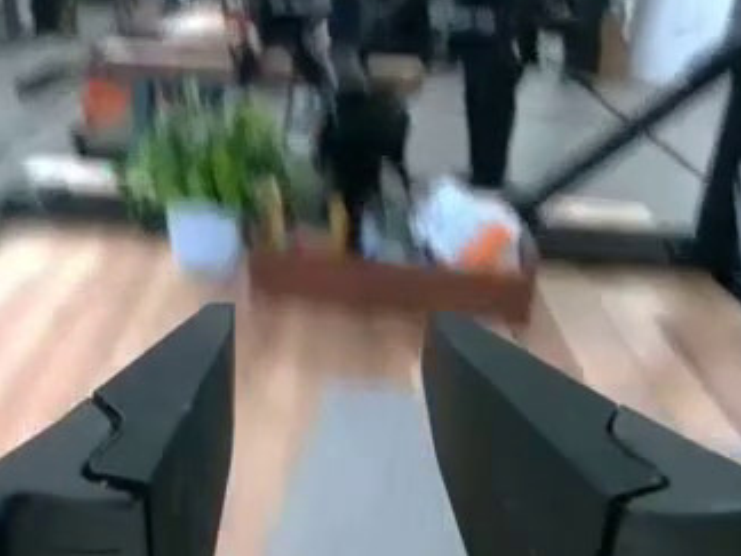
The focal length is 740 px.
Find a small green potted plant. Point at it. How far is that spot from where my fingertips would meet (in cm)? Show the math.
Where the fingertips would meet: at (345, 345), depth ≈ 11.0 cm
Small green potted plant: at (204, 161), depth ≈ 63.9 cm
Forward = object depth − fingertip depth = 63.9 − 11.0 = 52.9 cm
Right of the fingertips ≈ -7.2 cm
Down from the fingertips ≈ -6.6 cm
Total distance = √(forward² + right² + down²) = √(52.9² + (-7.2)² + (-6.6)²) = 53.8 cm
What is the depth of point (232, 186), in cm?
63.4
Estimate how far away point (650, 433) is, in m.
0.07
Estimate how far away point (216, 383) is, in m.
0.08
